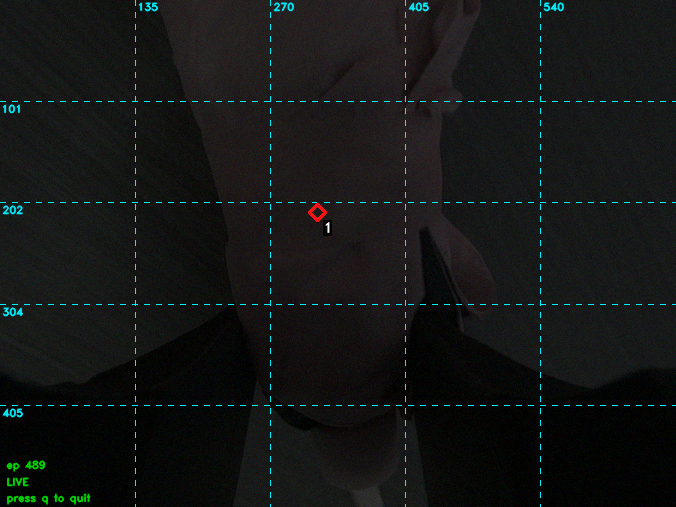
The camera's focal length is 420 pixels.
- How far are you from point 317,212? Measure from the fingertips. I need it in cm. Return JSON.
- {"result_cm": 5.4}
